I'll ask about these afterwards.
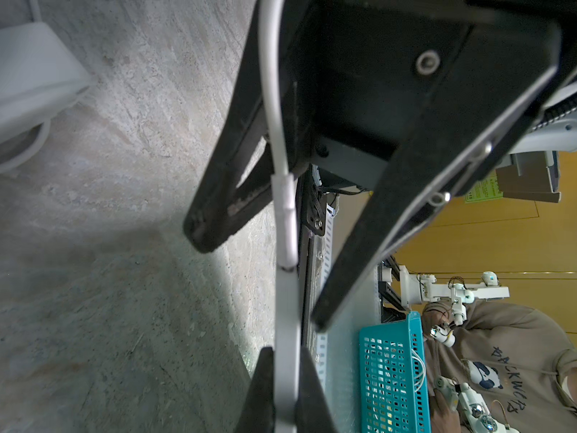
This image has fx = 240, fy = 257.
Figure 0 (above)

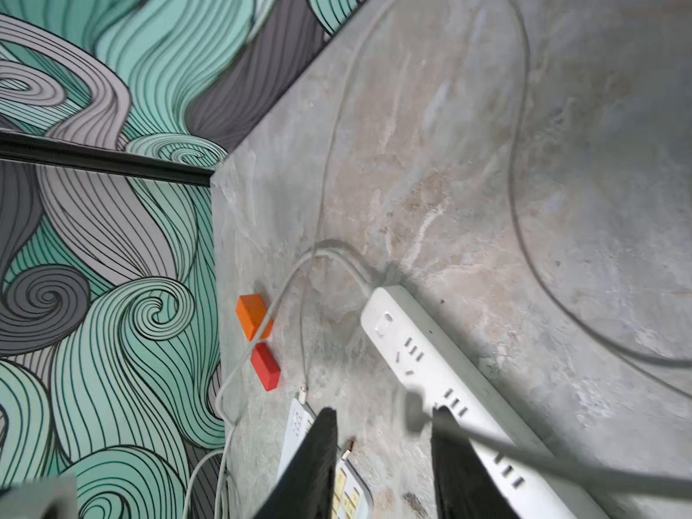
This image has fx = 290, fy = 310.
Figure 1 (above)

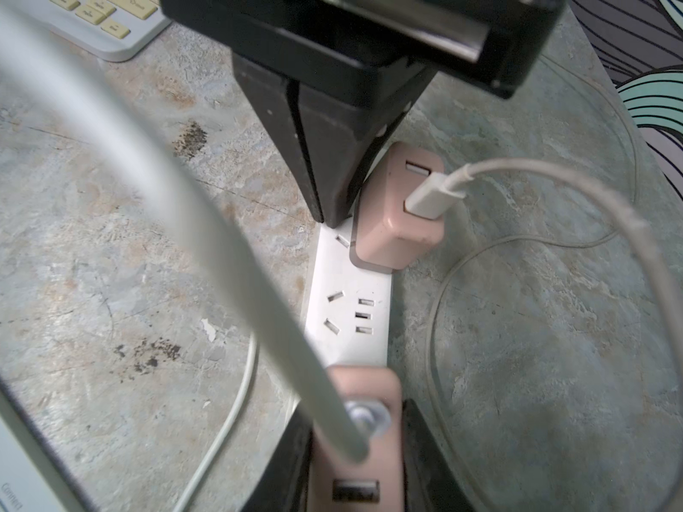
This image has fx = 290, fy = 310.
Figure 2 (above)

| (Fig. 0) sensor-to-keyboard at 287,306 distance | 7.3 centimetres |
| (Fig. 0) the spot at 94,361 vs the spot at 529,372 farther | the spot at 529,372 |
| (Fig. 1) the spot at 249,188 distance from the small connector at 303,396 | 29.3 centimetres |
